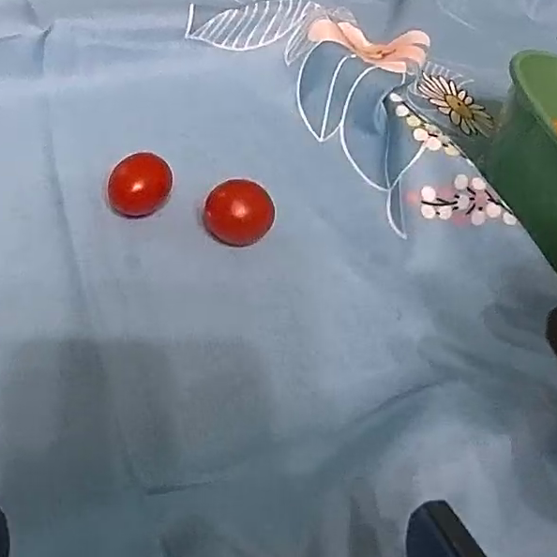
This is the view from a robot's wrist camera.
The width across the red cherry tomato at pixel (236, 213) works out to 3 cm.
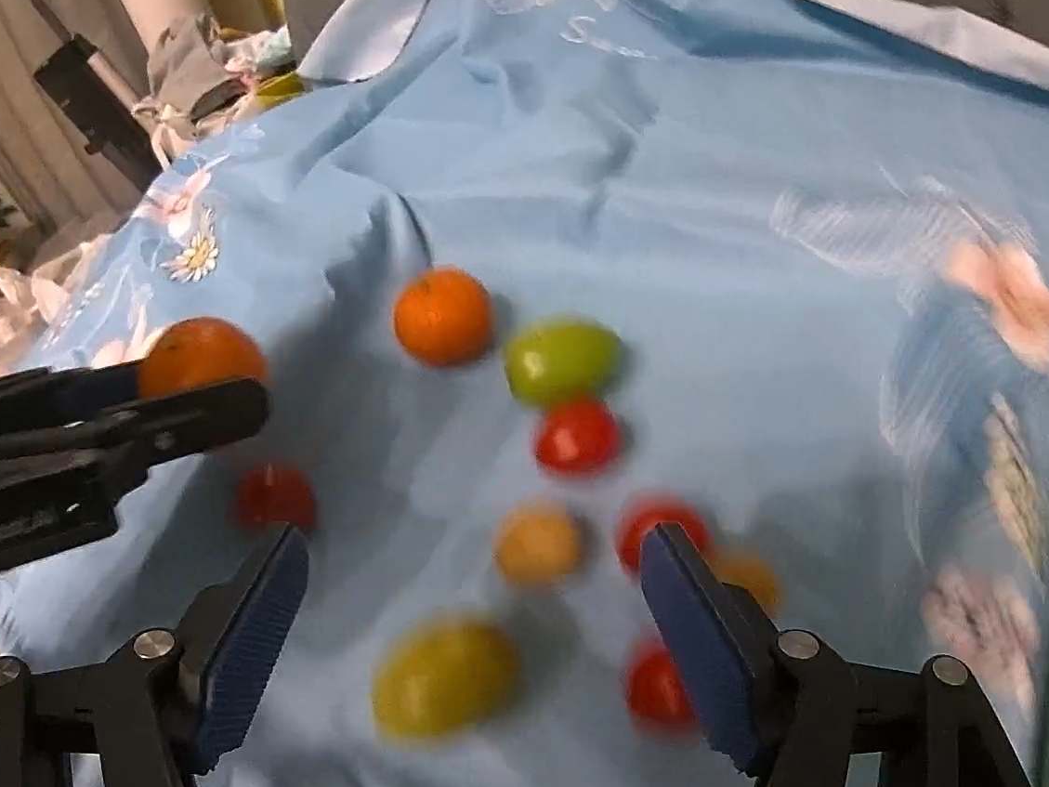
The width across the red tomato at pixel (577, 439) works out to 3 cm.
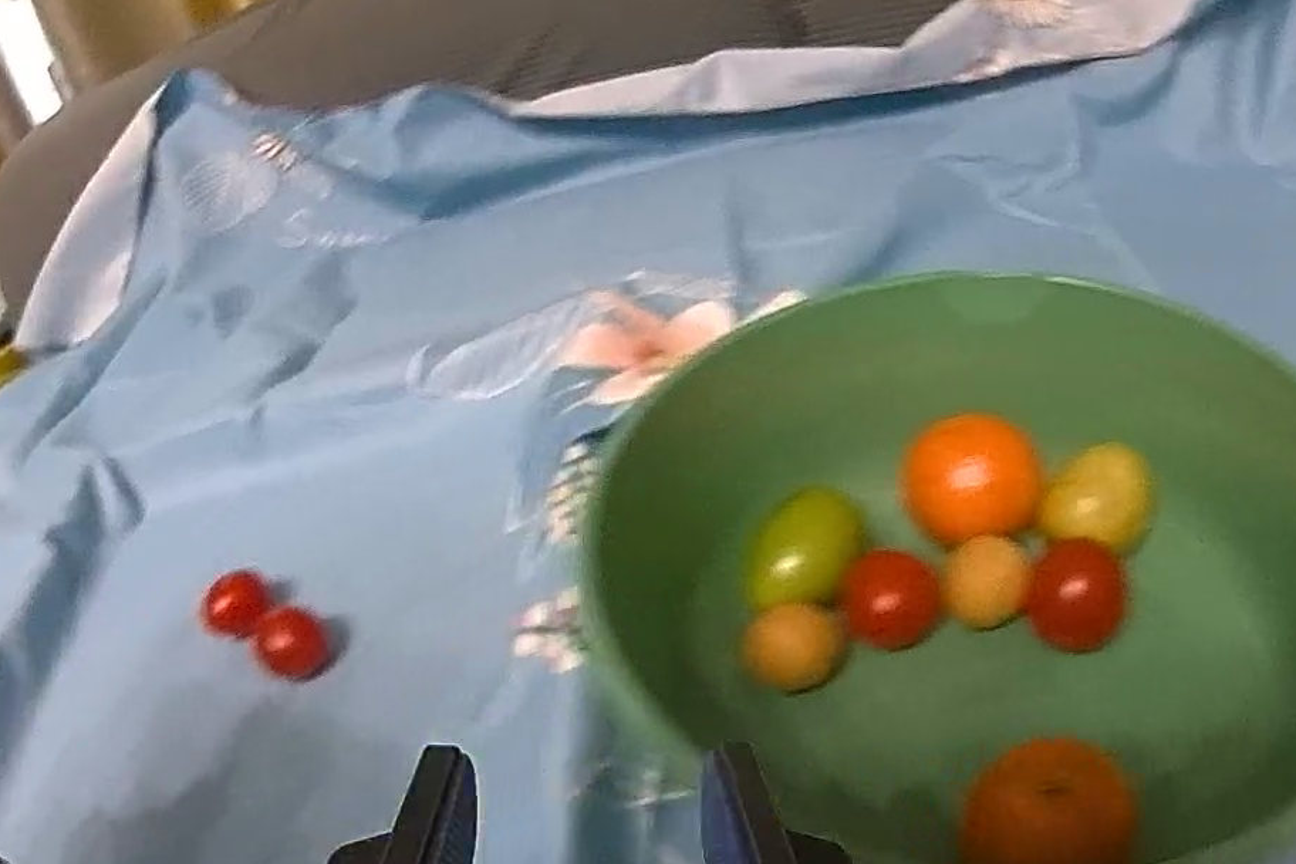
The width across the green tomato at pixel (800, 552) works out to 3 cm.
